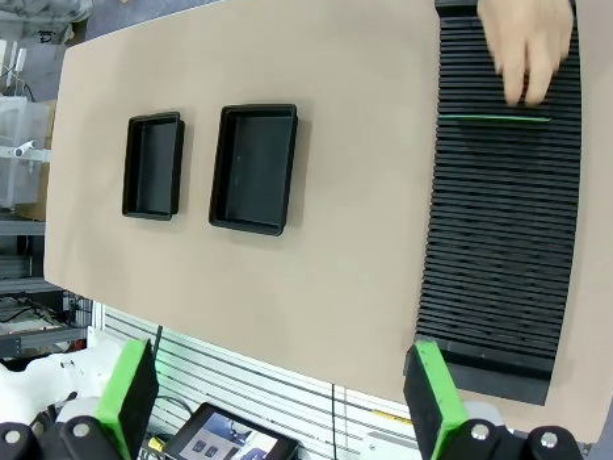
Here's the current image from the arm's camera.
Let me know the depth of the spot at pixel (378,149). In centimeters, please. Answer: 61.9 centimeters
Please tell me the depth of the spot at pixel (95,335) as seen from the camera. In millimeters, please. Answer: 1152 millimeters
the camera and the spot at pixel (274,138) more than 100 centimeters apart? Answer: no
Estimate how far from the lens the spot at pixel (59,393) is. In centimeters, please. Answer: 90.6 centimeters
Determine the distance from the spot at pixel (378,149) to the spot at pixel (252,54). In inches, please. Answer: 10.8 inches
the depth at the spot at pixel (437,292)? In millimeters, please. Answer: 556 millimeters
